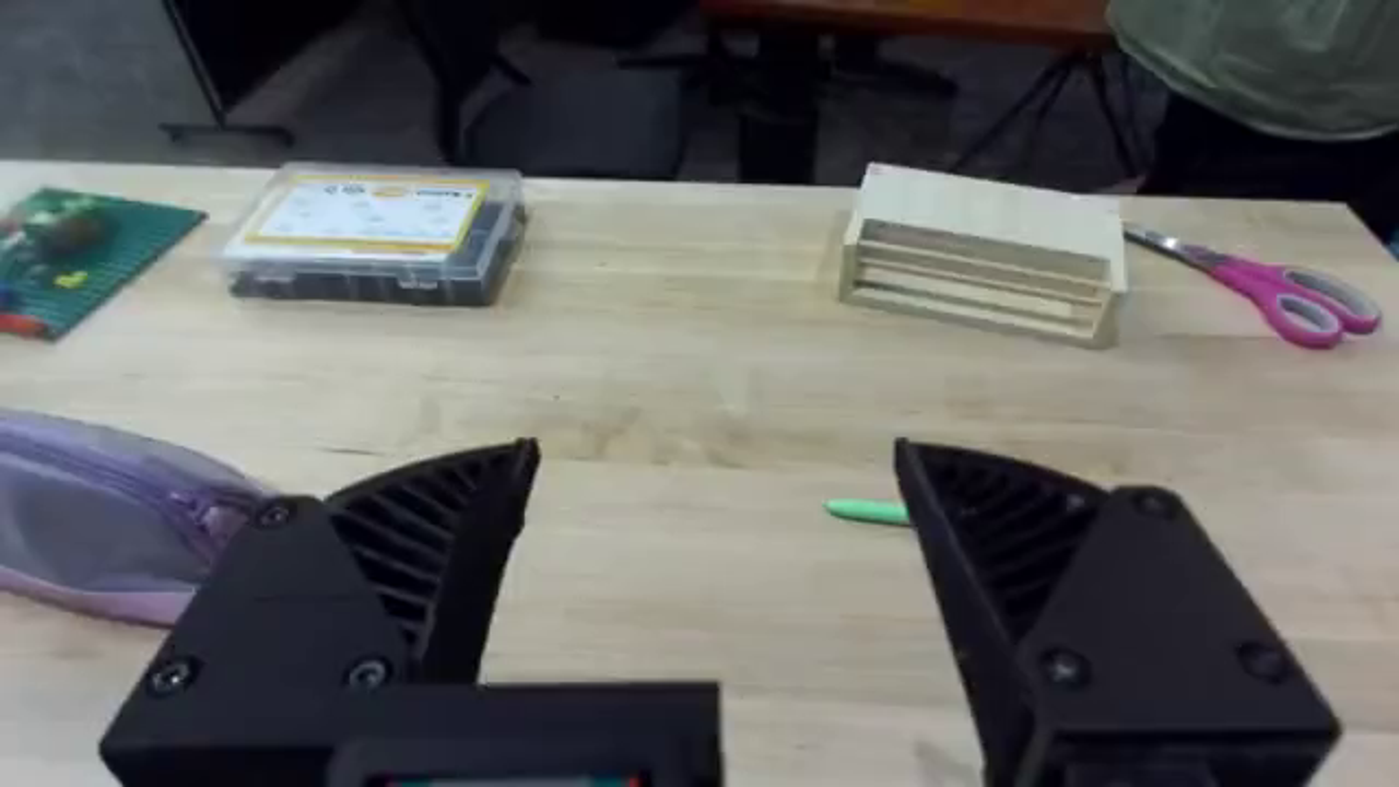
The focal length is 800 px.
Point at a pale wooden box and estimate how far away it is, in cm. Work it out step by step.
Pixel: (984, 250)
Endpoints: (844, 234), (1127, 276)
Span in pixels = √((1127 − 844)² + (276 − 234)²) = 286 px
Physical span ≈ 18.5 cm
Depth = focal length × physical span ÷ span in pixels = 800 × 18.5 ÷ 286 = 51.7 cm
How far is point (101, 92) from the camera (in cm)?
296.2
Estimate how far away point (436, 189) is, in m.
0.619
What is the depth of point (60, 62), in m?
3.144
